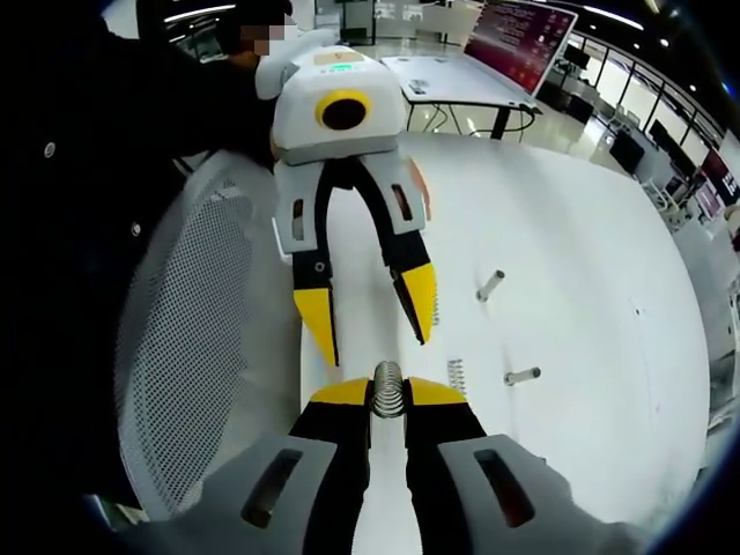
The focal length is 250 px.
the spot at (530, 405) range from camera: 217 millimetres
the spot at (546, 140) depth estimate: 2245 millimetres
the spot at (399, 253) distance from lens: 144 millimetres
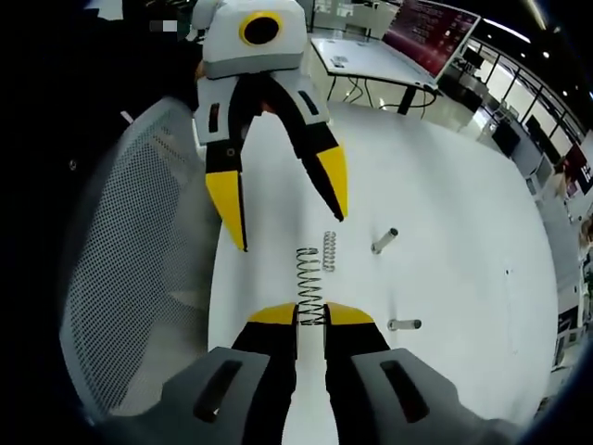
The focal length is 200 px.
the spot at (394, 212) range from camera: 299 millimetres
the spot at (435, 221) depth estimate: 299 millimetres
the spot at (182, 154) distance from lens: 223 millimetres
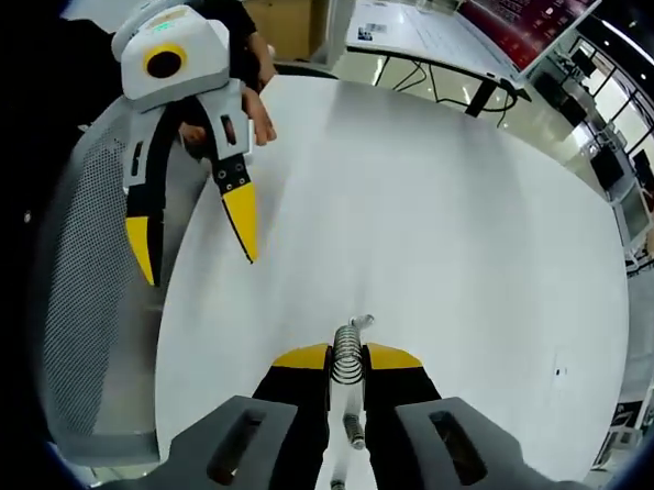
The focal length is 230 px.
the spot at (239, 359) range from camera: 206 millimetres
the spot at (324, 127) depth estimate: 313 millimetres
the spot at (434, 155) distance from lens: 306 millimetres
